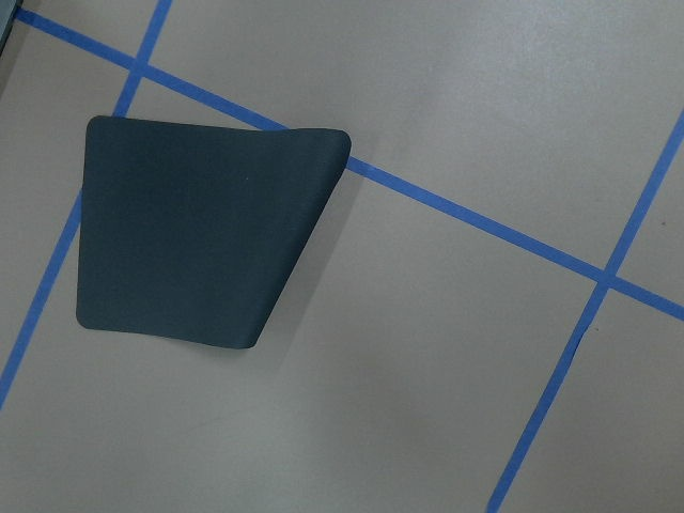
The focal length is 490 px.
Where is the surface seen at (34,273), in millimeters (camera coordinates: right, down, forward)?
(-242, 15, 387)

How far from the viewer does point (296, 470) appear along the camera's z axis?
39.4 centimetres

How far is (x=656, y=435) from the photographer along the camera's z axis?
0.388m

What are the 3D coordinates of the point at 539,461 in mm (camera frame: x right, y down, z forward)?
(156, 164, 391)

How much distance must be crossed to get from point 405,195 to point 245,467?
25.1cm

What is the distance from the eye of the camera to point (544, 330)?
38.3cm

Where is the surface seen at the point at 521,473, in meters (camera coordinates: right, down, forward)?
(0.142, 0.175, 0.392)

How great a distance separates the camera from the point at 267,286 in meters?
0.370

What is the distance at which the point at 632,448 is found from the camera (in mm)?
389

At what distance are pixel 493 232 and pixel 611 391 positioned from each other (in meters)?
0.157

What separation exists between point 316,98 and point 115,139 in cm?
15.7

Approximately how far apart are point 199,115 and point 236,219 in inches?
3.35

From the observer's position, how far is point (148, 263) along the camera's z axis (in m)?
0.381

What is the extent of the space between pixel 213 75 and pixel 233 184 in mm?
85

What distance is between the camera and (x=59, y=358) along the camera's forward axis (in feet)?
1.284

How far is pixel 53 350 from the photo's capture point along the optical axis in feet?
1.283

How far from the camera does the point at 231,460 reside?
39.5 cm

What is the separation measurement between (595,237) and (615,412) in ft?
0.455
